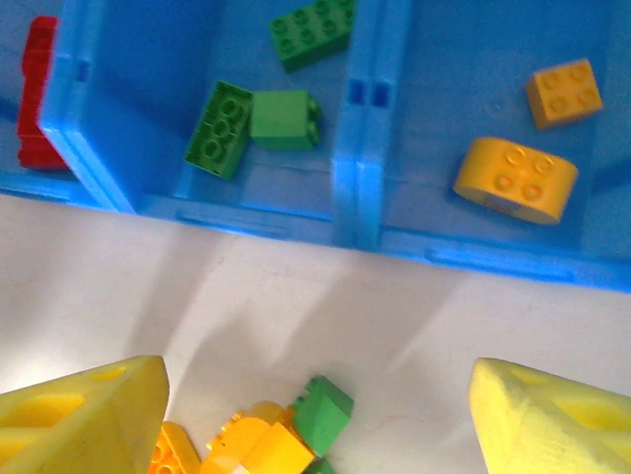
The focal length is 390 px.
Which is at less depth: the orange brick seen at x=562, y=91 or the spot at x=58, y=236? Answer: The orange brick seen at x=562, y=91 sits closer.
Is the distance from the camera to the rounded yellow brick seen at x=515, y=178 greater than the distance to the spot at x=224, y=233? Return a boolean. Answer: False
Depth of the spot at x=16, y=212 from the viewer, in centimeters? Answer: It's roughly 33.0 cm from the lens.
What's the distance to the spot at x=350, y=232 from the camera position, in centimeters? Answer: 20.6 cm, roughly.
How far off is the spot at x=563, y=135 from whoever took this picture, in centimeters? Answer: Approximately 25.2 cm.
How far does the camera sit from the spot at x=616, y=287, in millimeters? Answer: About 193 mm.
